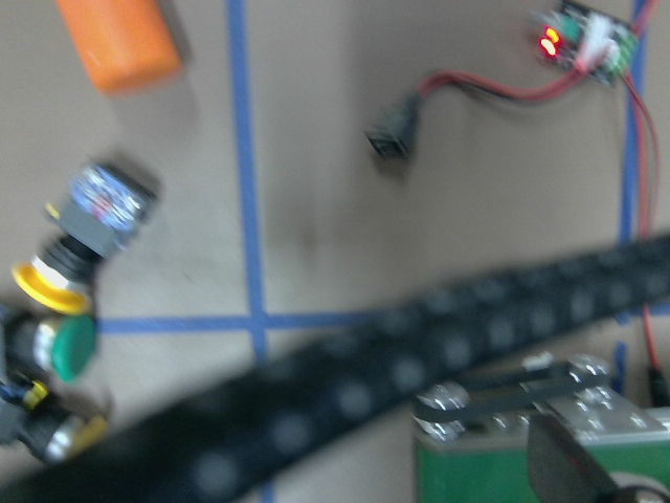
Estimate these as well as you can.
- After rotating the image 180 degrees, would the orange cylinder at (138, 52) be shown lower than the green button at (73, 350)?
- Yes
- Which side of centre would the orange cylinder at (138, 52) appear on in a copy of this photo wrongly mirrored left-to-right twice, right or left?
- Left
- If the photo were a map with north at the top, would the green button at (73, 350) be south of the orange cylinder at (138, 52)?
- Yes
